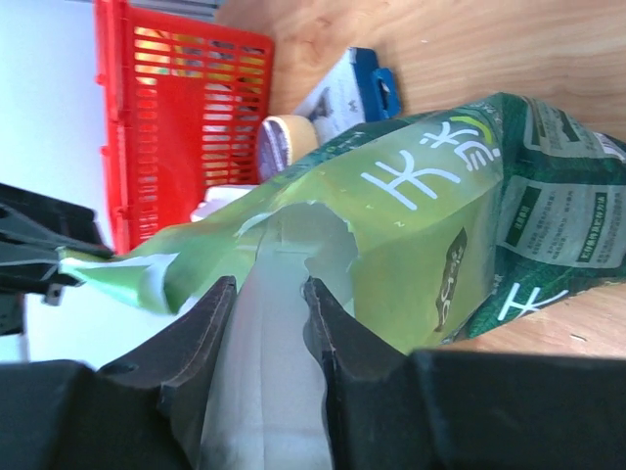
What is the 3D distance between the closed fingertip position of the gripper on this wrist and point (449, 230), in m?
0.078

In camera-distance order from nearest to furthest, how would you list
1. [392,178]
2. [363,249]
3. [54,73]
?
[363,249], [392,178], [54,73]

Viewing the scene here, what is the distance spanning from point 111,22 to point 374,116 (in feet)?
1.156

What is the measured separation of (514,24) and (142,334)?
0.958 m

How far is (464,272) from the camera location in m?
0.183

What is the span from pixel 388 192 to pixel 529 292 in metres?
0.143

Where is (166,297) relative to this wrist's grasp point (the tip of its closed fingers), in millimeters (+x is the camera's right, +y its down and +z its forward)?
(-45, 11, 38)

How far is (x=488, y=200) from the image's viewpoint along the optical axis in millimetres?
180

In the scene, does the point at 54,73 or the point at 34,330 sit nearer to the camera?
the point at 54,73

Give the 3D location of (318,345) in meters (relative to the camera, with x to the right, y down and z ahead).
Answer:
(0.001, 0.023, 0.089)

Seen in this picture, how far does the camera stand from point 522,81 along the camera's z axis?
0.317 m

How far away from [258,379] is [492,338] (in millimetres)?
317

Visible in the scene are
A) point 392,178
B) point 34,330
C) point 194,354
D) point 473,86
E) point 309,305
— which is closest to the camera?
point 194,354

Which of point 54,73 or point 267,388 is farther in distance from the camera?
point 54,73

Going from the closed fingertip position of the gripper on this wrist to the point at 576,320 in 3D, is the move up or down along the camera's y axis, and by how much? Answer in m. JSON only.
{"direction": "down", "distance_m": 0.041}

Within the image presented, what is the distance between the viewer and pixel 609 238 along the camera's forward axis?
0.777ft

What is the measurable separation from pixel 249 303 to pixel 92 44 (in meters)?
0.929

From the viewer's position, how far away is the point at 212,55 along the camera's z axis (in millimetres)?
596

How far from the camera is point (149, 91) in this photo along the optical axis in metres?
0.561

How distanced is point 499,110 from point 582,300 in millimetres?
165

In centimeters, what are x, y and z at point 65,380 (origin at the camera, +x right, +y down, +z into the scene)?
(-2.0, 1.2, 3.3)

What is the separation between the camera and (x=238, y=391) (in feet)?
0.287

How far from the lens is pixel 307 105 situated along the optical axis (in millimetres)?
514

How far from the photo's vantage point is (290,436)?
79mm

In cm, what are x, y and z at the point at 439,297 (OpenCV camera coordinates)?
(5.0, 2.5, 17.6)

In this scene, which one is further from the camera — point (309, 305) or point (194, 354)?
point (309, 305)

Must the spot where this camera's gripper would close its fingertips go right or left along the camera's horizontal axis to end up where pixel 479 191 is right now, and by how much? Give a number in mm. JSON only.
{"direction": "right", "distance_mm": 87}
